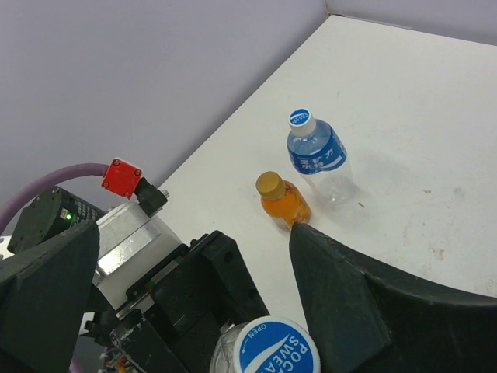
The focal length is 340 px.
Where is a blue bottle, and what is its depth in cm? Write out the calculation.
Position in the image: (318, 151)
Opposite edges: (295, 169), (341, 143)
Apparent span = √((341 − 295)² + (169 − 143)²) = 53 px
Real span ≈ 7.2 cm
Depth = focal length × real span / apparent span = 340 × 7.2 / 53 = 46.2 cm
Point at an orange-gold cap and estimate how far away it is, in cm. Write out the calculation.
Position in the image: (269, 184)
Opposite edges: (260, 175), (281, 196)
Apparent span = √((281 − 260)² + (196 − 175)²) = 30 px
Real span ≈ 4.5 cm
Depth = focal length × real span / apparent span = 340 × 4.5 / 30 = 51.0 cm
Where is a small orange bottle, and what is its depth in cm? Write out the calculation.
Position in the image: (286, 206)
Opposite edges: (265, 211), (297, 189)
Apparent span = √((297 − 265)² + (211 − 189)²) = 39 px
Real span ≈ 6.1 cm
Depth = focal length × real span / apparent span = 340 × 6.1 / 39 = 53.2 cm
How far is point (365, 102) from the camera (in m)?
0.640
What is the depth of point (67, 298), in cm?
11.3
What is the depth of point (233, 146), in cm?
76.4
